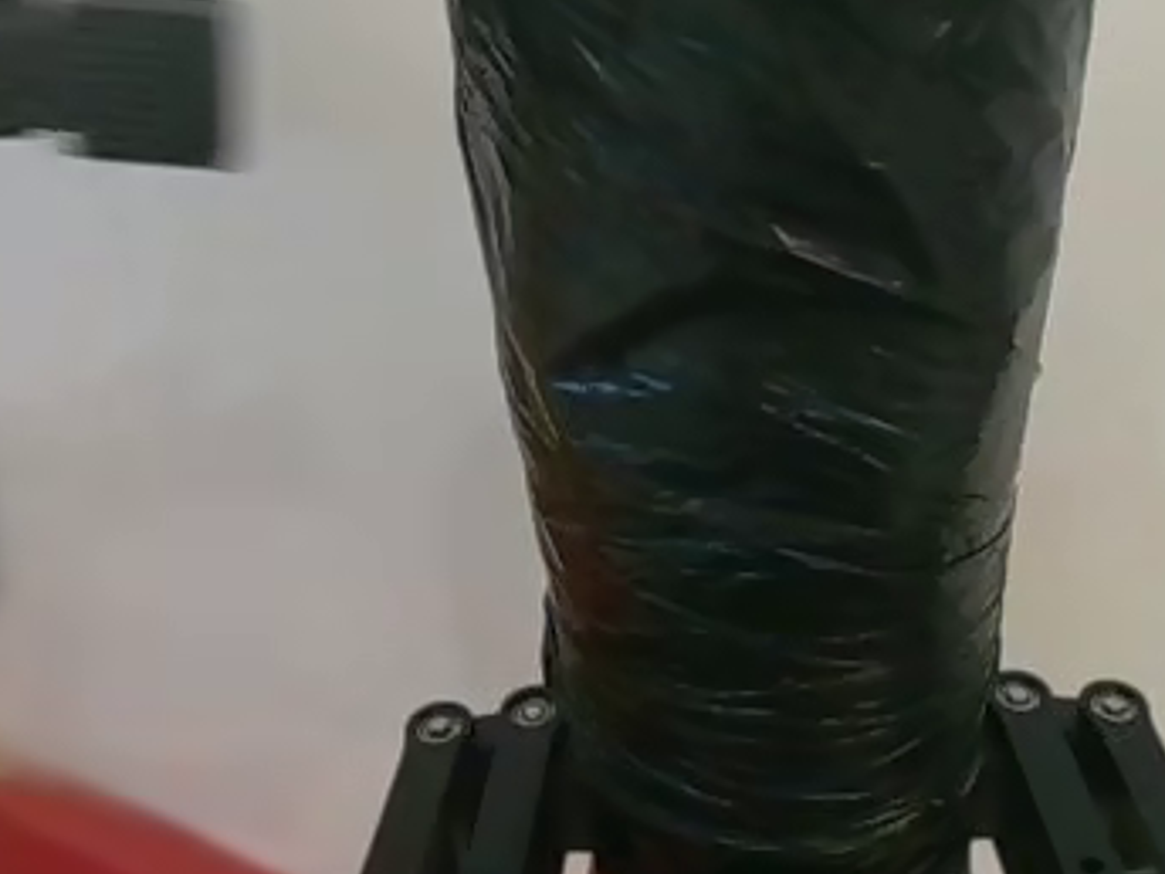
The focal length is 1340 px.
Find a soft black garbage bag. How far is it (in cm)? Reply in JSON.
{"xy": [770, 22], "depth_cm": 7.9}
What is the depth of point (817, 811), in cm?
11.5
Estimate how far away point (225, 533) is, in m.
0.306
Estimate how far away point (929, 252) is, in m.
0.089
